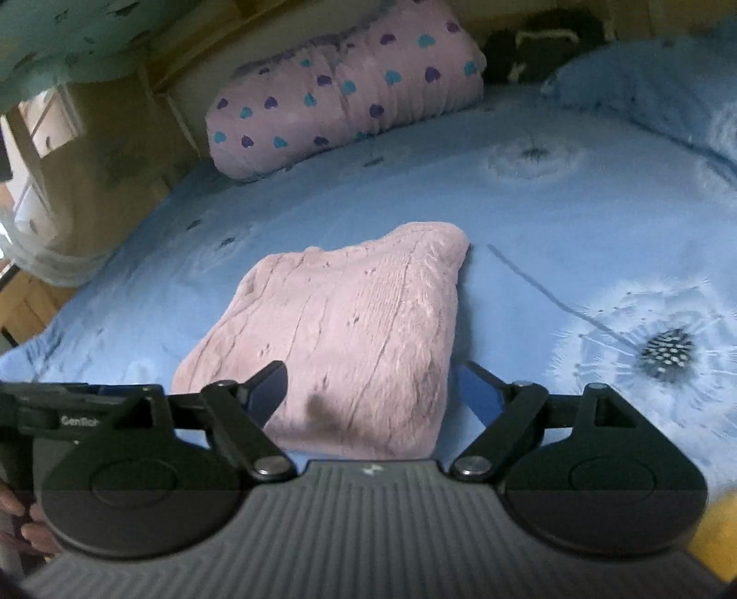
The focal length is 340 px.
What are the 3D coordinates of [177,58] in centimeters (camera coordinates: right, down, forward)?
(-96.2, -111.1, 121.8)

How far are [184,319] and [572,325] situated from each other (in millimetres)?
498

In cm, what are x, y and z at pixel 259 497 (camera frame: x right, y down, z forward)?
(-1.9, 3.6, 4.7)

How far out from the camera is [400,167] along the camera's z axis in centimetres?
63.3

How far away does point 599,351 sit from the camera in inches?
7.28

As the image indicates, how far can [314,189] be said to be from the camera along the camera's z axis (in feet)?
2.353

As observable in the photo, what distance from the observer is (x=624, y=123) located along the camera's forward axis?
17.10 inches

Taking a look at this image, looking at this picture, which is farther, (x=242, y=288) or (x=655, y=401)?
(x=242, y=288)

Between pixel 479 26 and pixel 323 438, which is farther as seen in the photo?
pixel 479 26

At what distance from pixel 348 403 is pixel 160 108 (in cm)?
185.9

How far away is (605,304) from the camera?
21.4cm

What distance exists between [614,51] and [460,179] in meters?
0.557

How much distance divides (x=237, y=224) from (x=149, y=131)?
1.123 meters

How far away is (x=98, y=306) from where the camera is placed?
76.6 centimetres

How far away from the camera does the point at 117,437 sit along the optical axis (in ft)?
0.172

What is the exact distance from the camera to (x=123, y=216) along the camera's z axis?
1153 mm

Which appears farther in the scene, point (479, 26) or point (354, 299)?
point (479, 26)

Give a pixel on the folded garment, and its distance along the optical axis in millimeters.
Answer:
[341,332], 205 millimeters
